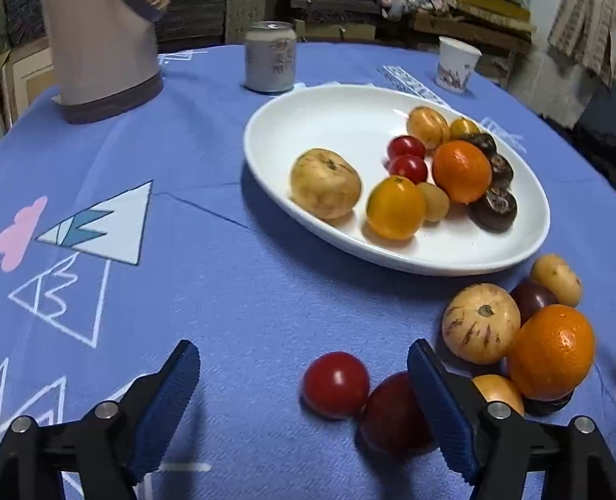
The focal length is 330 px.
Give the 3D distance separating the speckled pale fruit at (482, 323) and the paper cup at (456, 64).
468 mm
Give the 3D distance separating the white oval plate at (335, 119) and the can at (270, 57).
130 mm
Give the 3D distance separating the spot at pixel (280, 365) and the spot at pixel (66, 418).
123 mm
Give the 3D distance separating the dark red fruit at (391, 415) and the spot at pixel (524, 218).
204 mm
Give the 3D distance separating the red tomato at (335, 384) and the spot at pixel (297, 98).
263 mm
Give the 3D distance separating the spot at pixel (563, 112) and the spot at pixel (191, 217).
1781 mm
